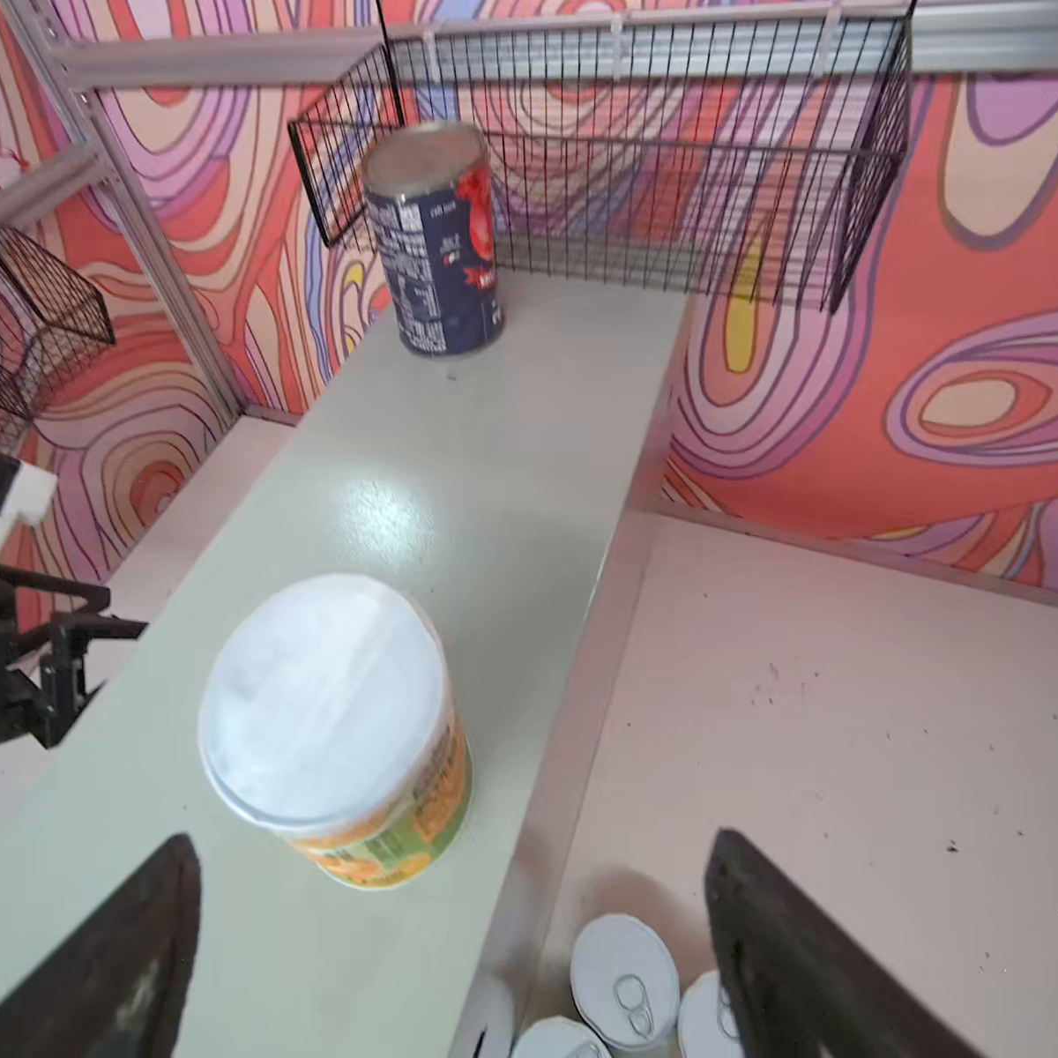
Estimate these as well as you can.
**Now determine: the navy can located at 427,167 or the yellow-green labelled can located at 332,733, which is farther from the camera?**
The navy can is the more distant one.

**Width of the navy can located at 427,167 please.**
Close to 6.9 centimetres.

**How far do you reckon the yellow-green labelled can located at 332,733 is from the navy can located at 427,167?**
I'd say 28.6 centimetres.

